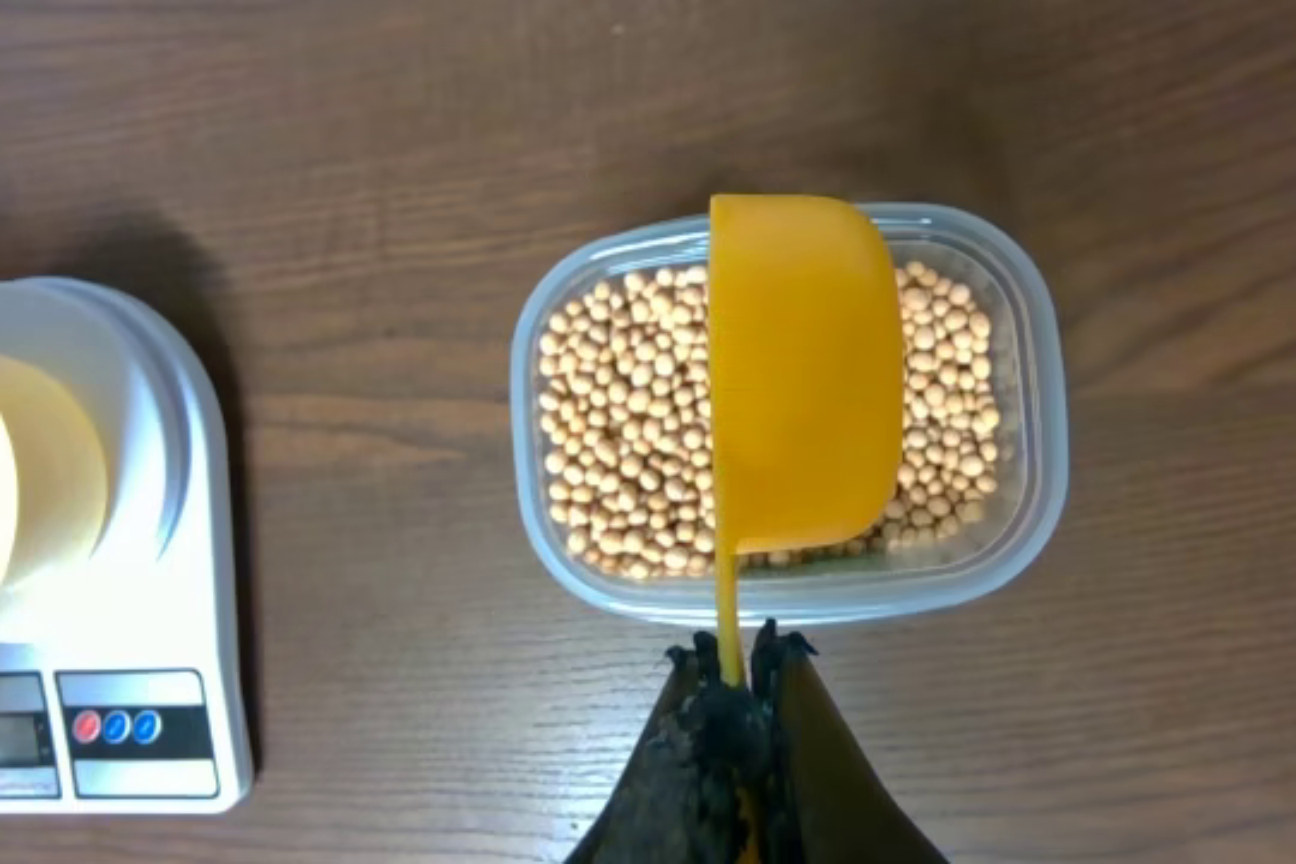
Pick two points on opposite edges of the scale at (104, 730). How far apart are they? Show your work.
True size: about 21.5 cm
Edge pixels: (105, 289), (105, 812)
Size in pixels = 812 - 289 = 523 px
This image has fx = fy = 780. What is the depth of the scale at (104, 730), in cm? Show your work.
Distance from the camera = focal length * true size / size in pixels = 780 * 21.5 / 523 = 32.1 cm
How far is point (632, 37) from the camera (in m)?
0.308
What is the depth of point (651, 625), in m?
0.302
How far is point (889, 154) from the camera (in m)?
0.293
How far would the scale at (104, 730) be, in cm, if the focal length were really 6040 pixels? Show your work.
Distance from the camera = focal length * true size / size in pixels = 6040 * 21.5 / 523 = 248.3 cm
